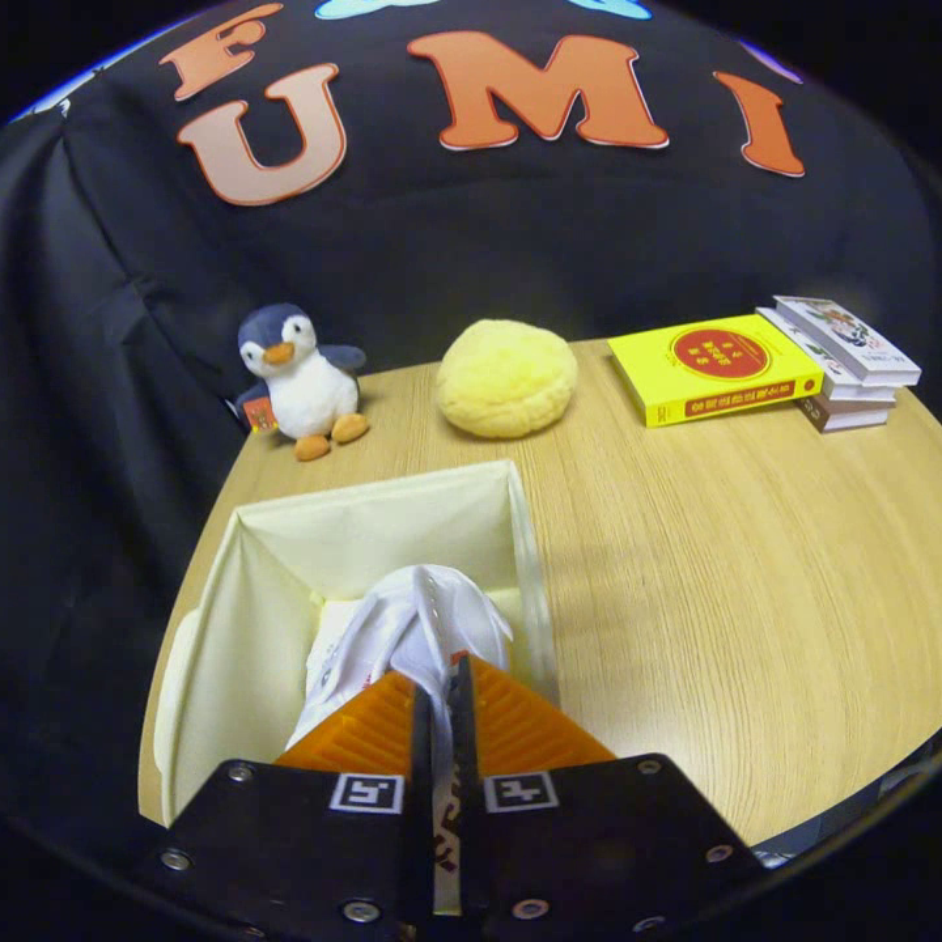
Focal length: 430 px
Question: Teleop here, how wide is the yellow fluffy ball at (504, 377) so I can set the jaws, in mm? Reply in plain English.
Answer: Width-wise, the yellow fluffy ball at (504, 377) comes in at 147 millimetres.

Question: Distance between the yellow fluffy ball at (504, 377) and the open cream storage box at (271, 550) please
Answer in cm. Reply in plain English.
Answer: The Euclidean distance from the yellow fluffy ball at (504, 377) to the open cream storage box at (271, 550) measures 29.0 centimetres.

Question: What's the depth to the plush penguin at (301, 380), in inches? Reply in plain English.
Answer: Looking through the camera, the plush penguin at (301, 380) is about 19.4 inches away.

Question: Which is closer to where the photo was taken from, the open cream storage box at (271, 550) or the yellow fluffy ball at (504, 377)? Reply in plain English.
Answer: Of the open cream storage box at (271, 550) and the yellow fluffy ball at (504, 377), the shallower in depth is the open cream storage box.

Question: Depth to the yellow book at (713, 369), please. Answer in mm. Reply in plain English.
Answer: Measured from the camera, the yellow book at (713, 369) is 424 millimetres away.

